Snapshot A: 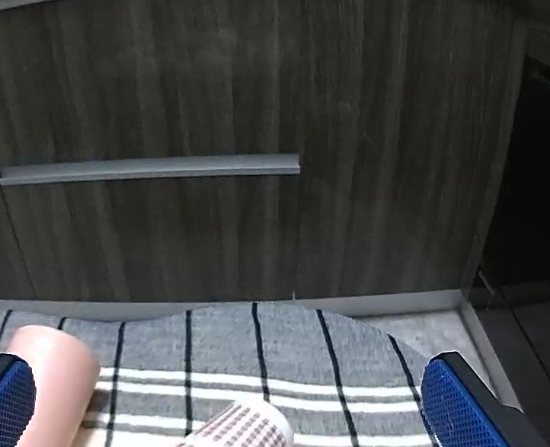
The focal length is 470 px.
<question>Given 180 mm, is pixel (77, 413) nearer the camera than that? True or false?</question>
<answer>False</answer>
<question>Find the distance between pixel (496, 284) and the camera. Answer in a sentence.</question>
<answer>Relative to the camera, pixel (496, 284) sits at a depth of 881 mm.</answer>
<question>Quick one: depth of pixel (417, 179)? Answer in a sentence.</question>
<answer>From the viewpoint of this photo, pixel (417, 179) is 876 mm away.</answer>
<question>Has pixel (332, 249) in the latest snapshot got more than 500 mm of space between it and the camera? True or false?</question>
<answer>True</answer>
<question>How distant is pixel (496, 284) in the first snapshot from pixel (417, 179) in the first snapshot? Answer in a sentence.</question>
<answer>The distance from pixel (417, 179) in the first snapshot to pixel (496, 284) in the first snapshot is 277 mm.</answer>
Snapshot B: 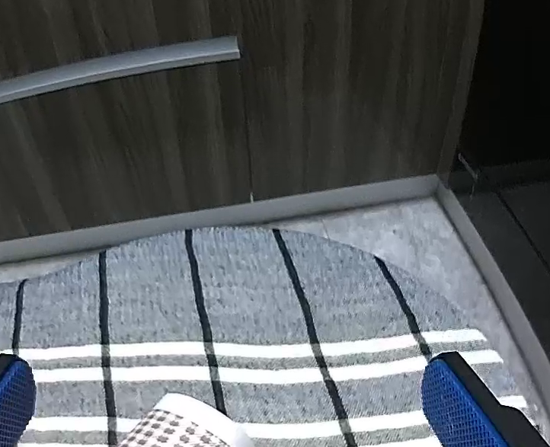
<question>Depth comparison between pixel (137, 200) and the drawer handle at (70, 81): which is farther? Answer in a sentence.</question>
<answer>Between pixel (137, 200) and the drawer handle at (70, 81), the one lying at greater depth is pixel (137, 200).</answer>
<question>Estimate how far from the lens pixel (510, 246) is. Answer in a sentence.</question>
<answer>Pixel (510, 246) lies at roughly 738 mm from the camera.</answer>
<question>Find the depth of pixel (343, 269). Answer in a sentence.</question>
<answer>Pixel (343, 269) lies at roughly 297 mm from the camera.</answer>
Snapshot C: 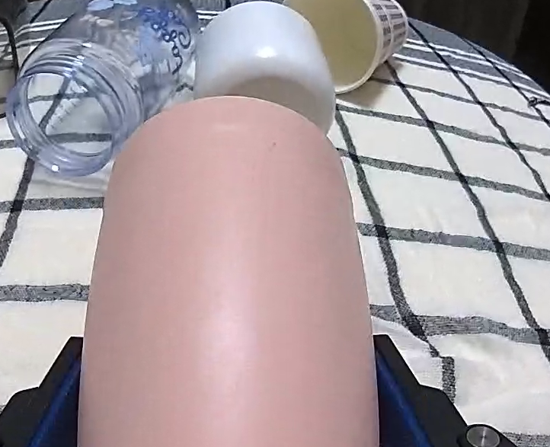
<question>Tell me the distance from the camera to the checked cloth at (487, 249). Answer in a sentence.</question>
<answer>Seen from the camera, the checked cloth at (487, 249) lies at a depth of 200 mm.</answer>
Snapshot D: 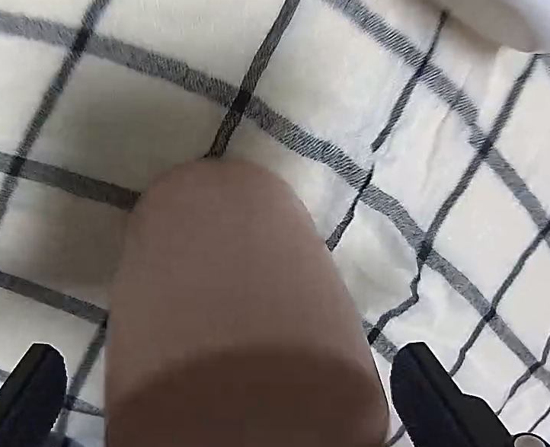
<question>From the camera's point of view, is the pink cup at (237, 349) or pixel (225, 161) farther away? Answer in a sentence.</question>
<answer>For pixel (225, 161) versus the pink cup at (237, 349), the deeper object is pixel (225, 161).</answer>
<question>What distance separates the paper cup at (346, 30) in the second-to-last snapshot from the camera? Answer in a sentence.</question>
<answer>The paper cup at (346, 30) in the second-to-last snapshot appears at a camera distance of 268 mm.</answer>
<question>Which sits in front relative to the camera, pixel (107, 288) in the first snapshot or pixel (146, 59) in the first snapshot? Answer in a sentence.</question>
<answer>Comparing how far pixel (107, 288) in the first snapshot and pixel (146, 59) in the first snapshot are from the camera, the nearer is pixel (146, 59) in the first snapshot.</answer>
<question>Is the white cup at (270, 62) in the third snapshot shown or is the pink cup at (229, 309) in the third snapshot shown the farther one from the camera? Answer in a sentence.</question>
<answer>Of the white cup at (270, 62) in the third snapshot shown and the pink cup at (229, 309) in the third snapshot shown, the one farther from the camera is the white cup.</answer>
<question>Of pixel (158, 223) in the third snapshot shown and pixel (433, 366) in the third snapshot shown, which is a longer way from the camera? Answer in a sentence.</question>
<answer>Comparing pixel (158, 223) in the third snapshot shown with pixel (433, 366) in the third snapshot shown, the object at greater depth is pixel (433, 366) in the third snapshot shown.</answer>
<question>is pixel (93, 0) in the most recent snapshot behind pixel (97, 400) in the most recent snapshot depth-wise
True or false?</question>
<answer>False</answer>
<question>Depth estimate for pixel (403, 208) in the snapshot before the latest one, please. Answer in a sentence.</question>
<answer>Pixel (403, 208) in the snapshot before the latest one appears at a camera distance of 214 mm.</answer>
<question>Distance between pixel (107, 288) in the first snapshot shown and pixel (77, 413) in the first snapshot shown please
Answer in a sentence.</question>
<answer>The estimated distance from pixel (77, 413) in the first snapshot shown to pixel (107, 288) in the first snapshot shown is 721 mm.</answer>
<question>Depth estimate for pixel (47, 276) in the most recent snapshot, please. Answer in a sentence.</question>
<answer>Measured from the camera, pixel (47, 276) in the most recent snapshot is 172 mm away.</answer>
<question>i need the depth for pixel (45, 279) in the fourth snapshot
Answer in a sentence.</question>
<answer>Pixel (45, 279) in the fourth snapshot is at a depth of 172 mm.</answer>
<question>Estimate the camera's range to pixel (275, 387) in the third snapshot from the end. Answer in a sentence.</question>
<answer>Pixel (275, 387) in the third snapshot from the end appears at a camera distance of 241 mm.</answer>
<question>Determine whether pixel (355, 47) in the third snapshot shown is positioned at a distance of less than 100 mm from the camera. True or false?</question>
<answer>False</answer>
